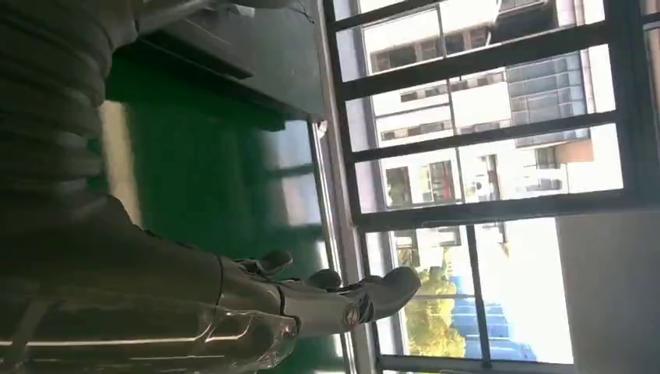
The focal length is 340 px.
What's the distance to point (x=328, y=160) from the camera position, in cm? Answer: 271.6
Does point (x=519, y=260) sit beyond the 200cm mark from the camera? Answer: Yep.
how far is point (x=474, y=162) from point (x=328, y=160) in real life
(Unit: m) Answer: 1.160
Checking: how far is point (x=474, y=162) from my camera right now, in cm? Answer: 265.8
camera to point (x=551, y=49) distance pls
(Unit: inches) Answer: 87.6
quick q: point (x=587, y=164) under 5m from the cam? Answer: Yep.
